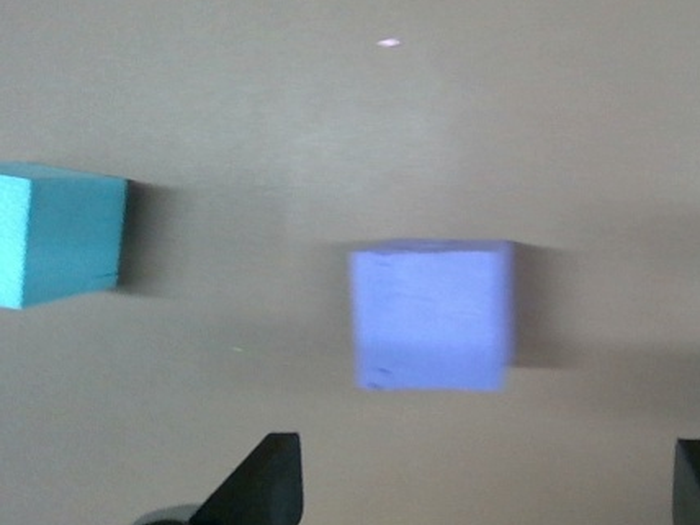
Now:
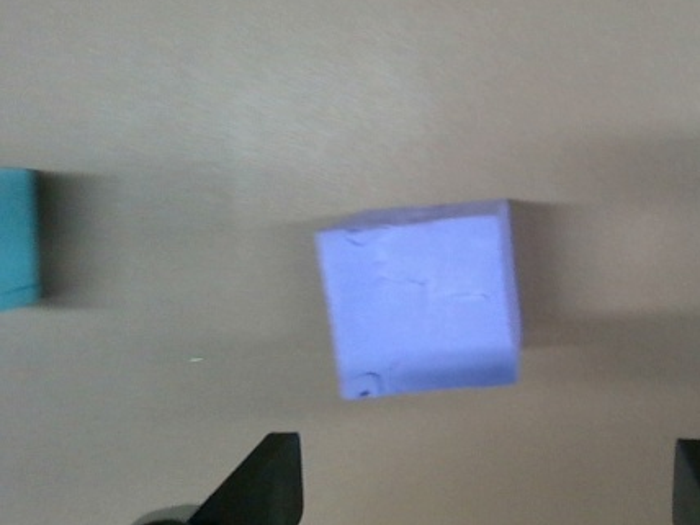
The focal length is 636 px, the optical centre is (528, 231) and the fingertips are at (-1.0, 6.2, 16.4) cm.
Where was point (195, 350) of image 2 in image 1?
[238, 341]
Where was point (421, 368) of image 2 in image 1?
[424, 370]
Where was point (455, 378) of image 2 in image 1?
[451, 381]
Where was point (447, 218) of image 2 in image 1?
[458, 251]
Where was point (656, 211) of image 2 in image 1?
[638, 263]
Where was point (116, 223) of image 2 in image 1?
[187, 229]
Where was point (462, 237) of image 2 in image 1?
[468, 267]
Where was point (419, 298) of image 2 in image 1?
[429, 313]
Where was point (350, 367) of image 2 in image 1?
[367, 362]
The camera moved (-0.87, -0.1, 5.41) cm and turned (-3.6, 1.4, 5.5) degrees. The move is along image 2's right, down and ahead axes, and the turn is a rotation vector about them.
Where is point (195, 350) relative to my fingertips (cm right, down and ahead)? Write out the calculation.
In image 1: (238, 341)
Lens distortion: small
Corrected for the turn = (238, 341) rotated by (3.6, -1.4, -5.5) degrees = (232, 329)
Shift in x = 232 − 195 = 37 px
Pixels from centre = 232 − 528 = -296 px
Depth = (focal length × move right − pixels from centre × move ahead) / shift = (636 × (-0.87) − (-296) × 5.41) / 37 = (-553.32 − (-1601.36)) / 37 = 1048.04 / 37 = 28.3 cm
Right of the camera ≈ -14.9 cm
Down from the camera ≈ 5.4 cm
Offset = (right, down, depth) − fingertips = (-14.9, 5.4, 28.3) − (-1.0, 6.2, 16.4) = (-13.9, -0.8, 11.9) cm
Would the fingertips close on that exact spot? no
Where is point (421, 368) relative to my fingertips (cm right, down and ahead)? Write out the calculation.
In image 1: (424, 370)
Lens distortion: small
Corrected for the turn = (424, 370) rotated by (3.6, -1.4, -5.5) degrees = (421, 339)
Shift in y = 339 − 368 = -29 px
Pixels from centre = 339 − 231 = 108 px
Depth = (focal length × move down − pixels from centre × move ahead) / shift = (636 × (-0.1) − 108 × 5.41) / (-29) = (-63.6 − 584.28) / (-29) = -647.88 / (-29) = 22.3 cm
Right of the camera = (x − centre x) × depth / focal length = (421 − 528) × 22.3 / 636 = -3.8 cm
Down from the camera = (y − centre y) × depth / focal length = (368 − 231) × 22.3 / 636 = 4.8 cm
Offset = (right, down, depth) − fingertips = (-3.8, 4.8, 22.3) − (-1.0, 6.2, 16.4) = (-2.8, -1.4, 5.9) cm
Would the fingertips close on that exact spot? no
